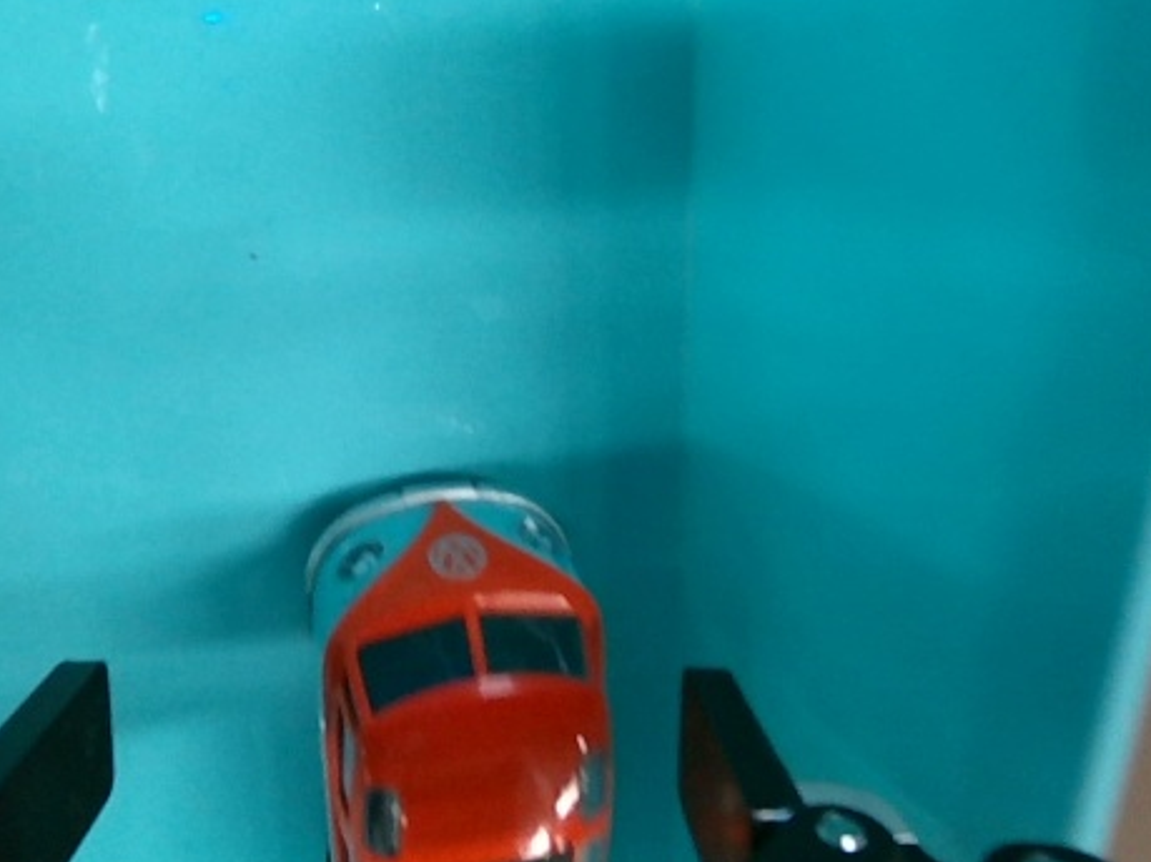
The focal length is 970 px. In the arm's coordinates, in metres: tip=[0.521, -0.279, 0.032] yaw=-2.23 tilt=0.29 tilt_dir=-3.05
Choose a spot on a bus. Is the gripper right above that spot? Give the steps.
Bus: at (462, 735)
Spot straight below the gripper: (403, 690)
Error right in the picture ≈ 0.006 m
Error up in the picture ≈ 0.003 m
Picture right, in the arm's axes = (cos(yaw), sin(yaw)) = (cos(-2.23), sin(-2.23)) = (-0.612, -0.790)
Picture up, in the arm's axes = (-sin(yaw), cos(yaw)) = (0.790, -0.612)
Move = error right · picture right + error up · picture up = 0.006 · (-0.612, -0.790) + 0.003 · (0.790, -0.612) = (-0.001, -0.007) m
Target = tip + move = (0.521, -0.279) + (-0.001, -0.007) = (0.520, -0.286) m
Distance to move = √((-0.001)² + (-0.007)²) = 0.007 m
Lined up (within 0.02 m)? 0.007 < 0.02, so yes
